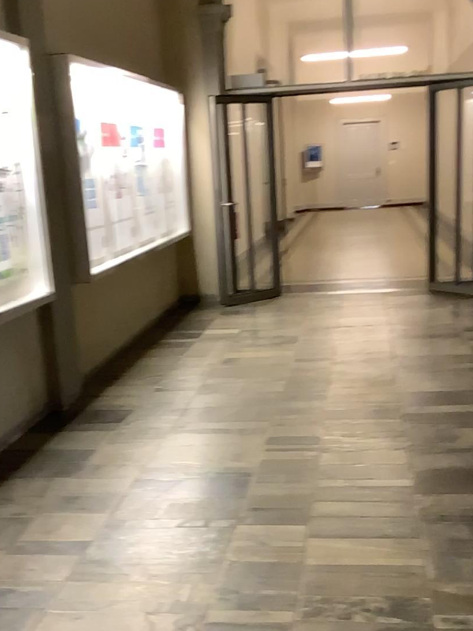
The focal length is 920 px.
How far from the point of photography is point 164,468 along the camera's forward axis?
180 inches

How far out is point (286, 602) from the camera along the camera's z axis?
3.10m

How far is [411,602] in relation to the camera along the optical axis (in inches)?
120

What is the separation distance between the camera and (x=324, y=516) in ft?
12.6

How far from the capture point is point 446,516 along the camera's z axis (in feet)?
12.4
